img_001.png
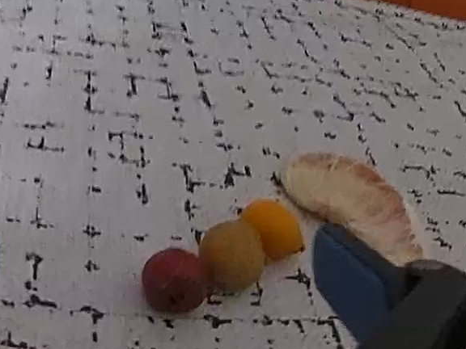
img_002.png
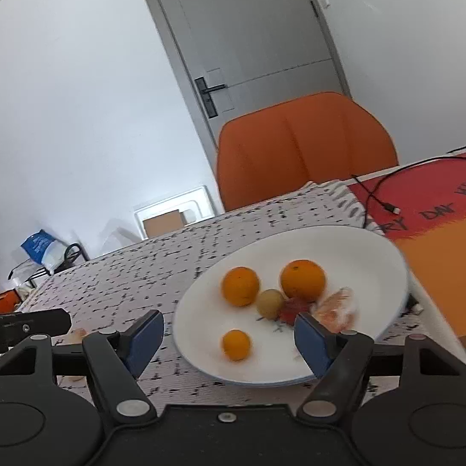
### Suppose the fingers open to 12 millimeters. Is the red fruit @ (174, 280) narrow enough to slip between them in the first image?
No.

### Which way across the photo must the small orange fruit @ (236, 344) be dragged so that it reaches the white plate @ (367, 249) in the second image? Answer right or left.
right

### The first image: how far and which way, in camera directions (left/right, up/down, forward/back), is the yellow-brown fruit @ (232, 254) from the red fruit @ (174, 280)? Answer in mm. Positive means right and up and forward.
22, 5, 16

